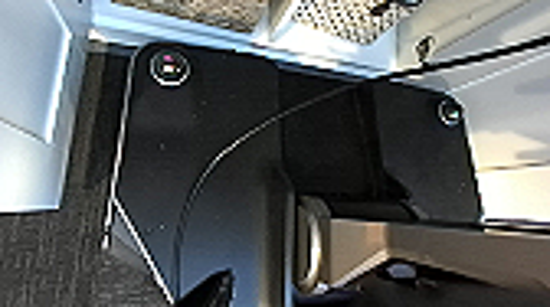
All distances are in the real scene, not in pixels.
Next, the distance between the spot at pixel <152, 60> and the spot at pixel <378, 99>.
Answer: 39.6 cm.
Next, the distance between the spot at pixel <256, 86> and the spot at pixel <538, 83>.
Answer: 50.9 cm.
Next, the distance between the spot at pixel <158, 151> and the spot at pixel <266, 80>.
Answer: 20.8 cm.
How far into the scene is the spot at pixel <256, 86>, counting from the camera?
Answer: 47.2 cm.
Estimate the camera's range to the spot at pixel <266, 80>.
Answer: 48.2 cm.
Say the depth of the spot at pixel <538, 83>.
Answer: 52.6 cm.
What is the depth value of the spot at pixel <158, 151>?
Answer: 39.3 cm.
